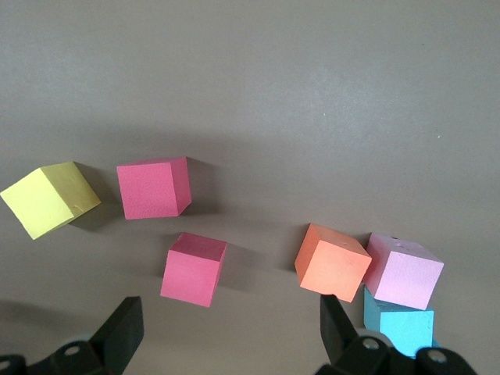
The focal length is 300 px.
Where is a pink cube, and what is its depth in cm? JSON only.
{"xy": [155, 191], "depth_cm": 32.2}
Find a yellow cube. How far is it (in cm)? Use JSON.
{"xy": [55, 194], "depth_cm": 33.0}
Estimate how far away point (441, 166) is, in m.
0.359
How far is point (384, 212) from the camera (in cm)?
37.4
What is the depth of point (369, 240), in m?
0.380
